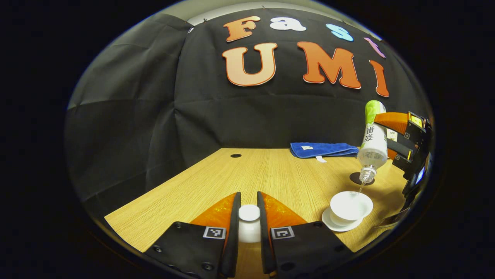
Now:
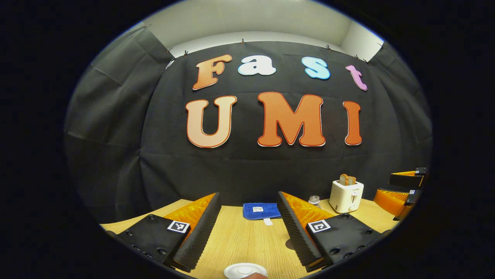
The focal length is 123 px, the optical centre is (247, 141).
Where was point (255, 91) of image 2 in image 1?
[292, 40]
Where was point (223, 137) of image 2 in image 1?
[269, 74]
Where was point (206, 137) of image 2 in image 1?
[250, 76]
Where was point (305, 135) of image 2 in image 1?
[344, 78]
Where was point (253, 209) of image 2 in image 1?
[303, 147]
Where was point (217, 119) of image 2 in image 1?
[259, 60]
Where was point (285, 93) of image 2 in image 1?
[320, 44]
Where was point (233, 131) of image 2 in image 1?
[278, 69]
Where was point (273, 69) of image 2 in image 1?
[304, 28]
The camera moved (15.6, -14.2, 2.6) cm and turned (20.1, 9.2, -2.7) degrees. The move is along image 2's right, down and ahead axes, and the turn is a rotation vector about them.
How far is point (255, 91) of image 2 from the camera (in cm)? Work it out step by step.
In image 1: (292, 40)
Lens distortion: too large to triangulate
Estimated depth: about 66.7 cm
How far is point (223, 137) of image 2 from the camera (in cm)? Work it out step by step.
In image 1: (269, 74)
Lens distortion: too large to triangulate
Estimated depth: about 66.2 cm
